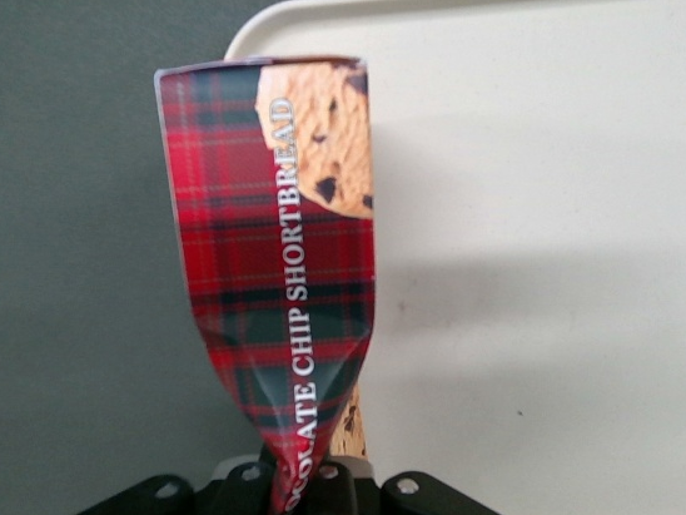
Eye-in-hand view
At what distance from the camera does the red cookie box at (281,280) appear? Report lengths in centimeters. 10.2
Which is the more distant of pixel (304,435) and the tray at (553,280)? tray at (553,280)
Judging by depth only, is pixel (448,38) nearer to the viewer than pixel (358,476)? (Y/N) N
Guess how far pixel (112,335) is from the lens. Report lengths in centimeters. 23.2
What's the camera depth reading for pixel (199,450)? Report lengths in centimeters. 24.6
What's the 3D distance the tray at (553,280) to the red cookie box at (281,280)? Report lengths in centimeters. 16.5
